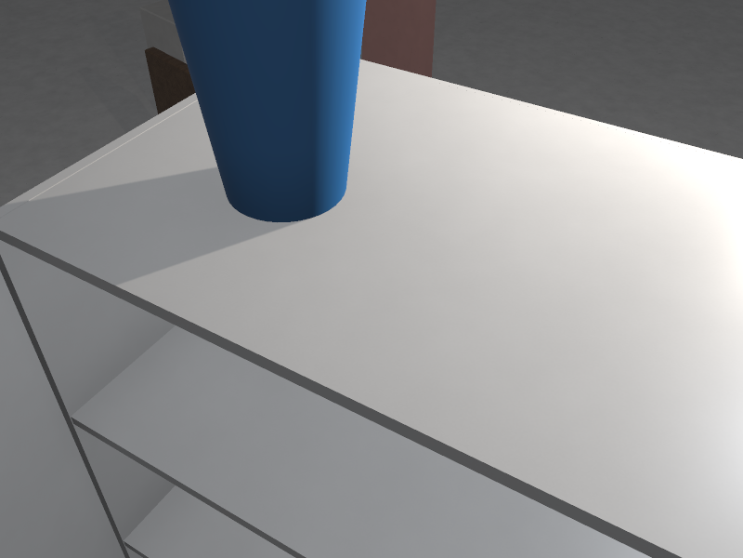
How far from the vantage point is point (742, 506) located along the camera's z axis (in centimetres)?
21.6

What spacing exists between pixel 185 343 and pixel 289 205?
0.172 m

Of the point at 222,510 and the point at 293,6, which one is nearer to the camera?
the point at 293,6

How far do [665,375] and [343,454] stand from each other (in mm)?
188

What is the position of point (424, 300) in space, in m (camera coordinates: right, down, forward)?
(0.021, 0.008, 0.283)

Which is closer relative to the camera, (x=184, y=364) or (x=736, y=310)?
(x=736, y=310)

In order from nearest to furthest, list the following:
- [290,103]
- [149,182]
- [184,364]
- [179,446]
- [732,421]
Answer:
[732,421]
[290,103]
[149,182]
[179,446]
[184,364]

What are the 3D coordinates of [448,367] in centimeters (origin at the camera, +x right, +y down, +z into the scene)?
(2.7, 3.1, 25.7)

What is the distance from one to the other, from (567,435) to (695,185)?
169 millimetres

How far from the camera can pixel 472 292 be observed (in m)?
0.287

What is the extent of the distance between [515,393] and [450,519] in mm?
137

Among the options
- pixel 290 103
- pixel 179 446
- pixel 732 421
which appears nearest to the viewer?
pixel 732 421

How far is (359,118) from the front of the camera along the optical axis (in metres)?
0.393

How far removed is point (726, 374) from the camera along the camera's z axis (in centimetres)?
25.5

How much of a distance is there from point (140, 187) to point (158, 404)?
0.135 meters

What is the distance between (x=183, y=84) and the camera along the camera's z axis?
2.007m

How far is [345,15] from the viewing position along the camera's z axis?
0.876 feet

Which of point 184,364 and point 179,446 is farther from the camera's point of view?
point 184,364

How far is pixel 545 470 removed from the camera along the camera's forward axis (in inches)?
8.87

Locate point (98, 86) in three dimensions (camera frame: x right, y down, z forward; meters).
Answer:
(-1.112, -0.782, 2.982)

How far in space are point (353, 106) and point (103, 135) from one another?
2.612 metres

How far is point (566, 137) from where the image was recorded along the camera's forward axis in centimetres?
37.8

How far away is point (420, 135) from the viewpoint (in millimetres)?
379
